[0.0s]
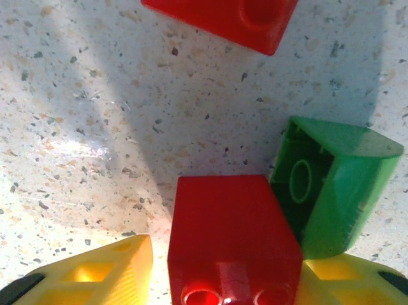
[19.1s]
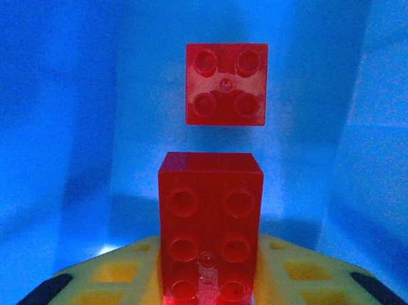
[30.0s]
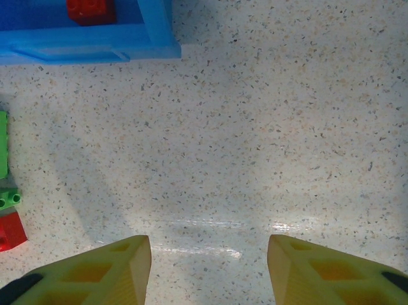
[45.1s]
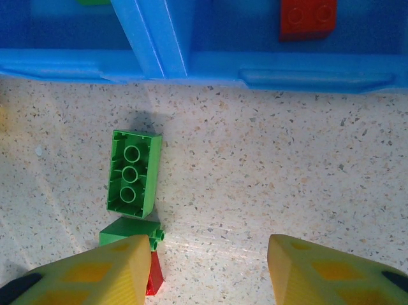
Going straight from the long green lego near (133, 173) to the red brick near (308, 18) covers 160 millimeters.
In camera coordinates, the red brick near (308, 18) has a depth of 149 millimeters.
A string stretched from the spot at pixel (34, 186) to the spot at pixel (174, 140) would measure 146 millimeters.
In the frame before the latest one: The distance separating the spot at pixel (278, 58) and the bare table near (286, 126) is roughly 56 millimeters.
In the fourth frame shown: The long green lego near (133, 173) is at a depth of 196 millimeters.
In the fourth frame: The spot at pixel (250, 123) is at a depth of 186 millimeters.
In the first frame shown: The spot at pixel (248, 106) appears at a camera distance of 80 millimeters.
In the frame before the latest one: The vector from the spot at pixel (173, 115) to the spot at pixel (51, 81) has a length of 118 millimeters.
